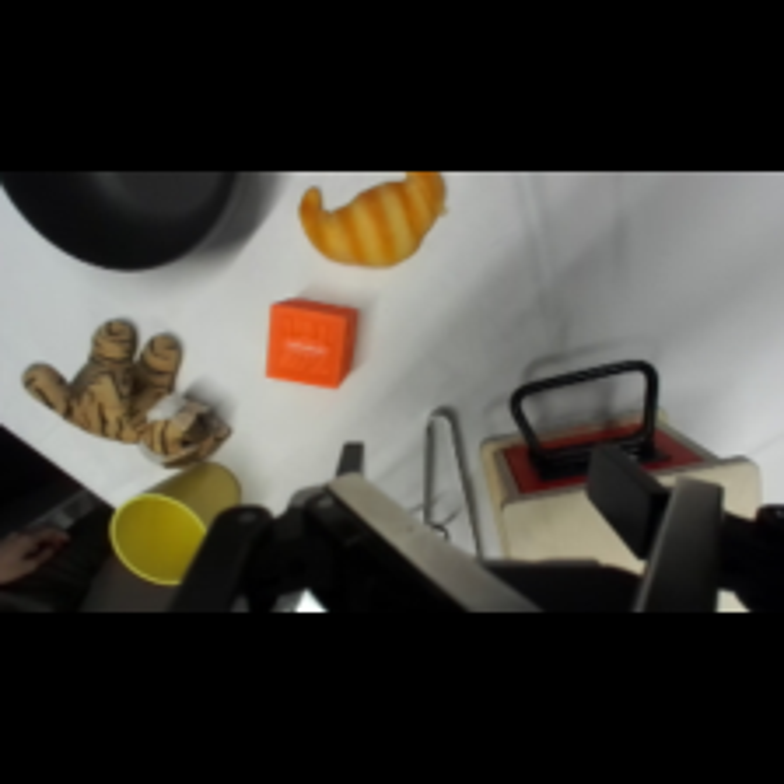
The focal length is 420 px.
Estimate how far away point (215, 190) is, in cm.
32.1
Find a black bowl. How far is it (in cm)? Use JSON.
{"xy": [127, 222], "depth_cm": 32.3}
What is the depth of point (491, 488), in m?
0.35
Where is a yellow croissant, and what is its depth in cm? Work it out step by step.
Position in the image: (386, 225)
Edge pixels: (308, 235), (443, 211)
Size in the image = √((443 − 308)² + (235 − 211)²) = 137 px
Actual size ≈ 10.1 cm
Depth = focal length × actual size / size in the image = 420 × 10.1 / 137 = 31.0 cm
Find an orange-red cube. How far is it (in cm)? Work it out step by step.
Position in the image: (313, 344)
Edge pixels: (305, 384), (316, 304)
Size in the image = √((316 − 305)² + (384 − 304)²) = 81 px
Actual size ≈ 5.9 cm
Depth = focal length × actual size / size in the image = 420 × 5.9 / 81 = 30.6 cm
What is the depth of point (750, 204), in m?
0.30
